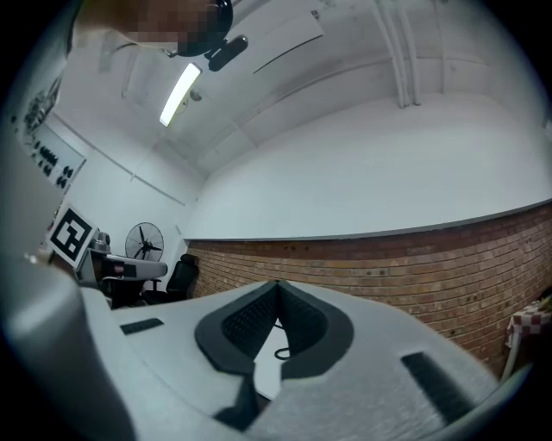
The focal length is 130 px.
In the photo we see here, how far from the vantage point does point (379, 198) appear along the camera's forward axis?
698 mm

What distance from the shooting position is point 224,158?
98.81 inches

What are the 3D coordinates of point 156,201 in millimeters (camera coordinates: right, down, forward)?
(-2435, -317, 2062)

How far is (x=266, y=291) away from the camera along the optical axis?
8.9cm

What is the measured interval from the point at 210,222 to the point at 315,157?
169.3 centimetres

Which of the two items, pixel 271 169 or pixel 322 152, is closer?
pixel 322 152

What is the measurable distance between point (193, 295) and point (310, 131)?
278.9 centimetres

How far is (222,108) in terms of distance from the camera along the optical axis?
158.6 centimetres

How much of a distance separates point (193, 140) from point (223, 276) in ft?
8.668

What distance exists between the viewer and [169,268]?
203.2cm

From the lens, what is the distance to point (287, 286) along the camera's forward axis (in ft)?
0.315

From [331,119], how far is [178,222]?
327.4 centimetres

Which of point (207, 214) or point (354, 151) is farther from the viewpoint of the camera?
point (207, 214)

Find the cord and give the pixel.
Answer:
(282,353)

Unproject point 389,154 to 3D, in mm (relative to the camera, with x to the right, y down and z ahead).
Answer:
(855, -482, 754)

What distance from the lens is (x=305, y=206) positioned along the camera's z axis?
3.300 feet

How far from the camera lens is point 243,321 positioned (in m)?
0.066
